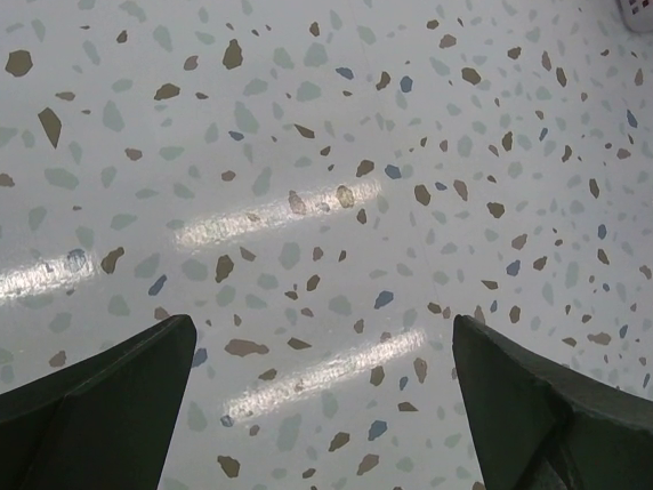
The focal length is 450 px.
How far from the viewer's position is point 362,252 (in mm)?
359

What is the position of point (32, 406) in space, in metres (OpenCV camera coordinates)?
(-0.050, 0.027, 0.076)

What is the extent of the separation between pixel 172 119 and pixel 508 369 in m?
0.299

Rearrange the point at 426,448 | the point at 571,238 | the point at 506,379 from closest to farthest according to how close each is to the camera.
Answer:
the point at 506,379, the point at 426,448, the point at 571,238

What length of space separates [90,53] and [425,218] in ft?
0.916

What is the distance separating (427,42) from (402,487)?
381 mm

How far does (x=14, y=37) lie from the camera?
30.1 cm

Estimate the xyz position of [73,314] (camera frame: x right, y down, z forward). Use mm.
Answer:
(-164, 45, 294)

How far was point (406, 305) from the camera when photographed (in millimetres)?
366

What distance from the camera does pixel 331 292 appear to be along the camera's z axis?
1.141 feet

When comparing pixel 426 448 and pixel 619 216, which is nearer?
pixel 426 448

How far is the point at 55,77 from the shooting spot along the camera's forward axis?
0.306 meters

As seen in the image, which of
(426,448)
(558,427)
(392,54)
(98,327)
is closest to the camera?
(558,427)

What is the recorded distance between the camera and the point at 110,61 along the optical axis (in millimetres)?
317

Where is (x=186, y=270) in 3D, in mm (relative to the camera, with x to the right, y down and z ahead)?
(-98, 18, 318)

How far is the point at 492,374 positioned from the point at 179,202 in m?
0.266

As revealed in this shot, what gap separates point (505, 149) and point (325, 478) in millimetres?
326

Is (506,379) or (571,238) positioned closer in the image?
(506,379)

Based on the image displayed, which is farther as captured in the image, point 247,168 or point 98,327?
point 247,168

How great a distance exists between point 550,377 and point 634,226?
1.527 ft

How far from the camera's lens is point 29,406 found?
7.6 centimetres

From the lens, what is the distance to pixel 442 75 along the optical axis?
0.401 meters

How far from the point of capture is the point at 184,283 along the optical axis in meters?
0.316
